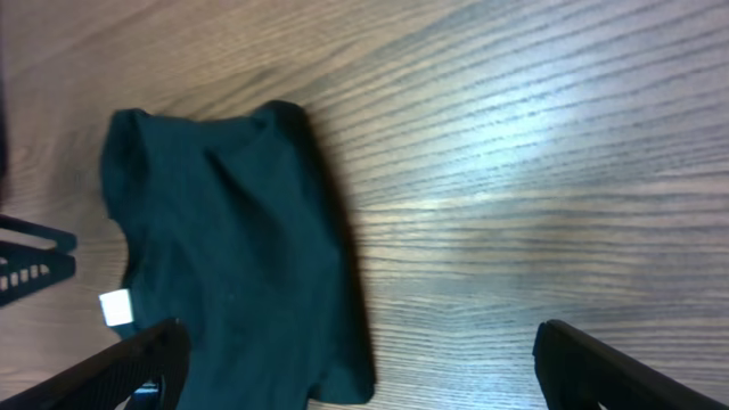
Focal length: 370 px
1. How far forward must the end effector still travel before its fingertips come level with the black fabric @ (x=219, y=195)? Tell me briefly.
About 7.5 inches, forward only.
2. Looking at this frame, should the TCP go left to align with the black fabric?
Yes.
